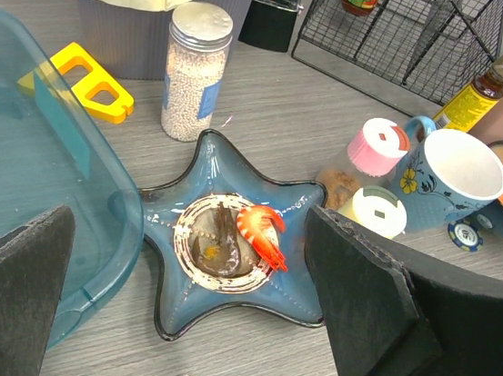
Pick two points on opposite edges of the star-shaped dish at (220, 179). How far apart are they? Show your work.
True size: about 16.7 cm
Edge pixels: (228, 141), (243, 305)
Size in the image = sqrt((243 - 228)^2 + (305 - 141)^2) = 165 px
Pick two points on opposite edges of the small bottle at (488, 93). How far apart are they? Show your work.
True size: about 3.5 cm
Edge pixels: (474, 79), (496, 102)
Size in the image = sqrt((496 - 474)^2 + (102 - 79)^2) = 32 px
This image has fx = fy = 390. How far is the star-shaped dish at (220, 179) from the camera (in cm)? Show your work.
Distance = focal length * true size / size in the image = 390 * 16.7 / 165 = 39.5 cm
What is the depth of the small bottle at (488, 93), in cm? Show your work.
Distance = focal length * true size / size in the image = 390 * 3.5 / 32 = 42.7 cm
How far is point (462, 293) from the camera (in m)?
0.064
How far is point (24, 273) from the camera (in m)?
0.102
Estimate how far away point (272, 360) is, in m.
0.346
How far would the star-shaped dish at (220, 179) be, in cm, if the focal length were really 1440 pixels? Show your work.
Distance = focal length * true size / size in the image = 1440 * 16.7 / 165 = 145.7 cm
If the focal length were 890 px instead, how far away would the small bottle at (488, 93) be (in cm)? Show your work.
Distance = focal length * true size / size in the image = 890 * 3.5 / 32 = 97.3 cm
